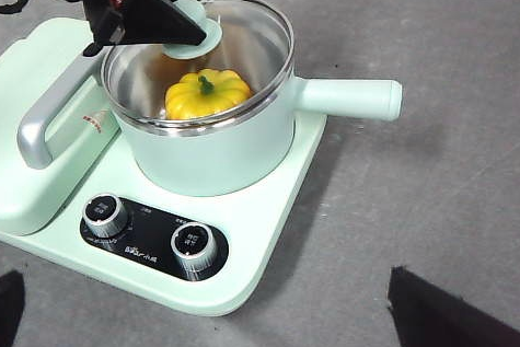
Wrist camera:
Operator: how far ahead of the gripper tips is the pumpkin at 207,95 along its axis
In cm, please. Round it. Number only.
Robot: 31
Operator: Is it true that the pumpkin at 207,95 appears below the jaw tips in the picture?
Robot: no
